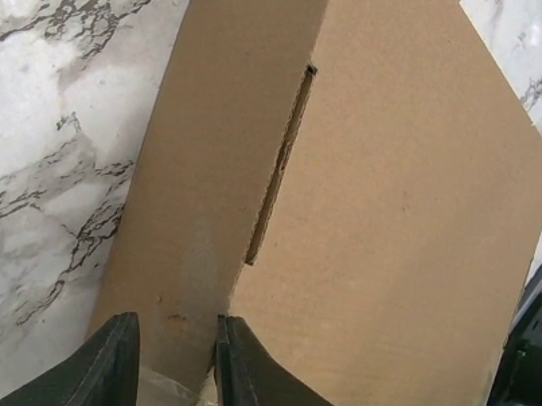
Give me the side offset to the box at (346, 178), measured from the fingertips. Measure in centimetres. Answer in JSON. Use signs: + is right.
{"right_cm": 5.4}

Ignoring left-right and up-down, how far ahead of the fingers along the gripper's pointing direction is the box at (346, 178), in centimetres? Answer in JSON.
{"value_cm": 4.9}

